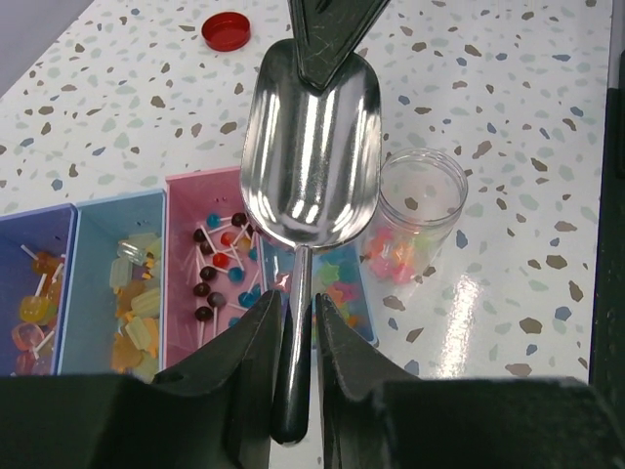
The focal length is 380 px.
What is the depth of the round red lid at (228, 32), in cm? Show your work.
True size ≈ 6.5 cm
Opposite edges: (201, 32), (250, 32)
Size in pixels = 250 - 201 = 49 px
Distance = focal length * true size / size in pixels = 380 * 6.5 / 49 = 50.4 cm
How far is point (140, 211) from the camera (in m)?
0.329
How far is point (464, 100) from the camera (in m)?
0.447
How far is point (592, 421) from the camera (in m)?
0.033
